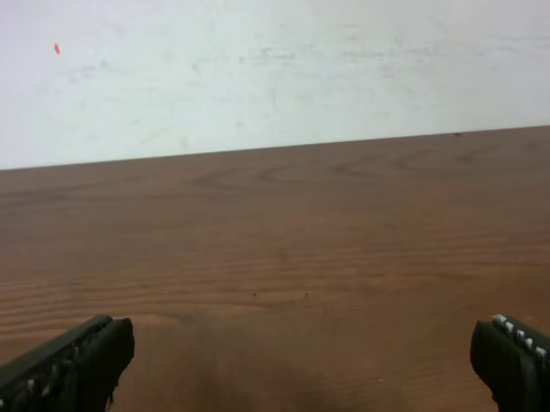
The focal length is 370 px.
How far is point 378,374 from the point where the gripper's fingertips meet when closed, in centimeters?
20.1

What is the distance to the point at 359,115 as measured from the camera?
60.2cm

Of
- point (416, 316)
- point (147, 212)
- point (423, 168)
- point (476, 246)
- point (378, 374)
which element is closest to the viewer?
point (378, 374)

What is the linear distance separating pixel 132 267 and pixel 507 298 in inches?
13.98

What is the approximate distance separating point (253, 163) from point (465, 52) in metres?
0.39

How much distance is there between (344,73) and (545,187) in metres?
0.33

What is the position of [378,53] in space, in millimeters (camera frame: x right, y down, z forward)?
(159, -235, 559)

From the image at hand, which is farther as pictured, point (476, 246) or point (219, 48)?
point (219, 48)

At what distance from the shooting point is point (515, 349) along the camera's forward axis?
76mm

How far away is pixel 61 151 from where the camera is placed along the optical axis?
1.901ft

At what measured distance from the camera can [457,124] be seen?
0.63m

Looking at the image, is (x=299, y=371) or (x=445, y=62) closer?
(x=299, y=371)

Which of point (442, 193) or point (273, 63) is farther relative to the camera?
point (273, 63)

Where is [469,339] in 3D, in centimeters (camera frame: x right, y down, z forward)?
(15.4, 10.6, 28.1)

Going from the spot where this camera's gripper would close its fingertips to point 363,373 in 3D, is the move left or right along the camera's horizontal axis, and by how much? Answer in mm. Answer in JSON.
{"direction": "right", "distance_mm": 58}

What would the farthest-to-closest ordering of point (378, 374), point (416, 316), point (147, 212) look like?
point (147, 212), point (416, 316), point (378, 374)

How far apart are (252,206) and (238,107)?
0.616ft

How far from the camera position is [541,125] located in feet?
2.15

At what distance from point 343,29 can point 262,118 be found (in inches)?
6.97

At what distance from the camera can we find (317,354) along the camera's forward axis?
28.1cm

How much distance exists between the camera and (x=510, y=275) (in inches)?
13.29

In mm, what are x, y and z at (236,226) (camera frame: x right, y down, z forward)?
(-43, 23, 433)

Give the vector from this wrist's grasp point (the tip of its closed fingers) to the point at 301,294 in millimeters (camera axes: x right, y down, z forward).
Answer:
(18, 46, 239)

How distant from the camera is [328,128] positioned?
1.993 ft

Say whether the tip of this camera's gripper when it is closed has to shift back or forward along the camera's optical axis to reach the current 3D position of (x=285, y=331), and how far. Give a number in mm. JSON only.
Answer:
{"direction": "forward", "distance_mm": 207}

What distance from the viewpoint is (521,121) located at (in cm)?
64.6

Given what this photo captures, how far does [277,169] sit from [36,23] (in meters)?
0.36
